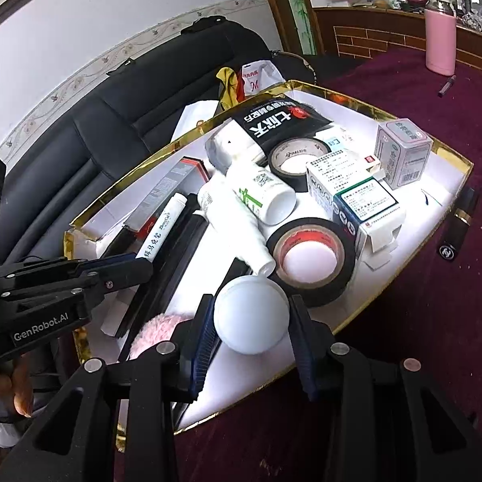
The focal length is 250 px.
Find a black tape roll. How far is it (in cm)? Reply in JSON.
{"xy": [311, 257], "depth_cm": 16.2}
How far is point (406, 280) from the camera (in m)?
0.142
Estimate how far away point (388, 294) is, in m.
0.141
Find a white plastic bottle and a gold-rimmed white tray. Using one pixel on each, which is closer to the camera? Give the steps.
White plastic bottle: pixel (251, 315), depth ≈ 9.0 cm
Gold-rimmed white tray: pixel (450, 161), depth ≈ 14.0 cm
Compare the depths: 9.0 < 14.0
Closer: white plastic bottle
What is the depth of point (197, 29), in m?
0.885
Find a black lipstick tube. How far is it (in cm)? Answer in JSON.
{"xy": [460, 221], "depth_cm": 13.6}
